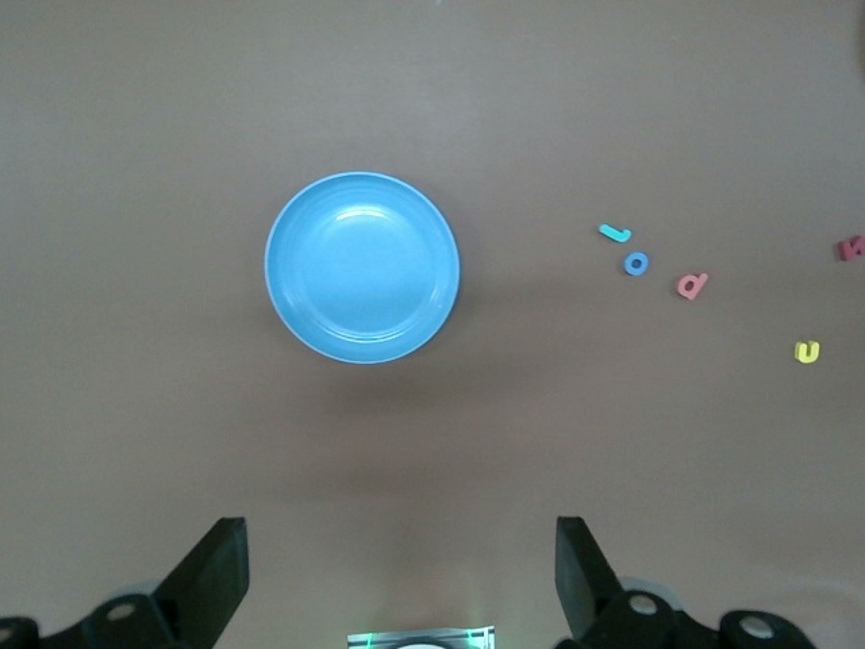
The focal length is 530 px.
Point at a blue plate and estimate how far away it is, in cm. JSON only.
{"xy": [361, 260], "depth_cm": 55.1}
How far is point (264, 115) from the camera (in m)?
0.515
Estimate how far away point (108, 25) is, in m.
0.490
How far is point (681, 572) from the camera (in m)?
0.672
